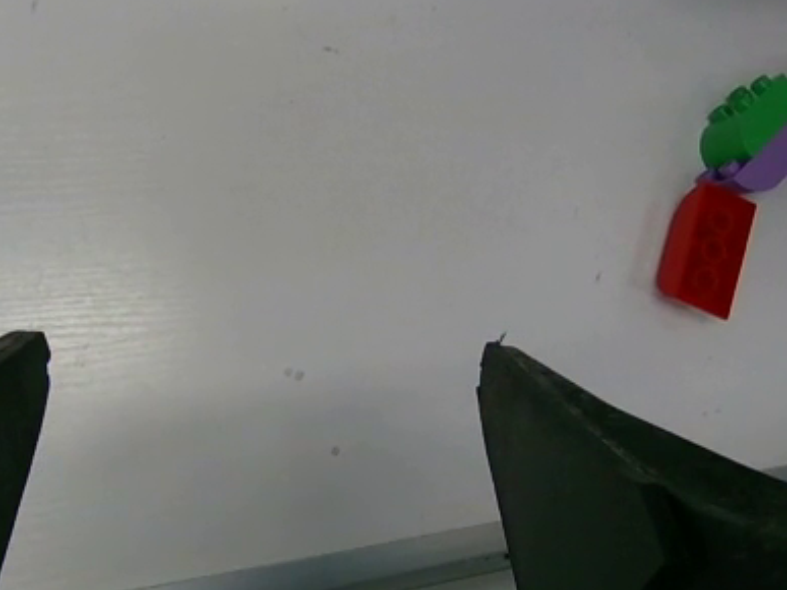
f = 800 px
Q1. For someone facing the lens head-on, which arm, right or left, could reach the green lego at pixel 753,116 without crossing their body? Return JSON.
A1. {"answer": "left"}

Q2. If the gripper moves right in the camera's view, relative to the green lego at pixel 753,116 is it heading away from it or toward it? Return JSON.
A2. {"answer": "toward it"}

